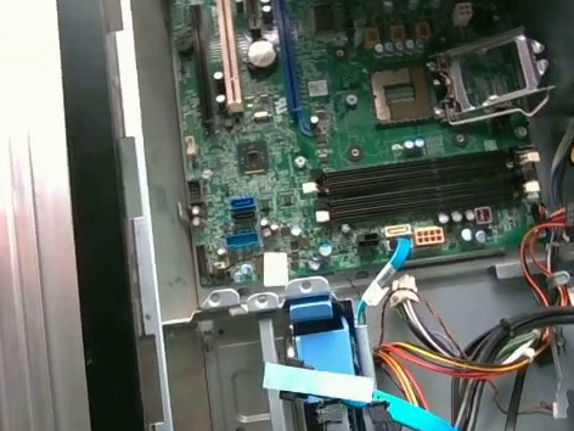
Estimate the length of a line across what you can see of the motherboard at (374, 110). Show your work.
True span ≈ 25.1 cm
Endpoints: (183, 126), (546, 97)
Apparent span = √((546 − 183)² + (126 − 97)²) = 364 px
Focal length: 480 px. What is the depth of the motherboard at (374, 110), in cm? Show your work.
Depth = focal length × true span ÷ apparent span = 480 × 25.1 ÷ 364 = 33.1 cm
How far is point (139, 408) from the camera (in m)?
0.169
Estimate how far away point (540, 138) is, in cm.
35.0
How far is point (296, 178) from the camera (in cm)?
33.8
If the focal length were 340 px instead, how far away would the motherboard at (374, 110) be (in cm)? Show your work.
Depth = focal length × true span ÷ apparent span = 340 × 25.1 ÷ 364 = 23.4 cm
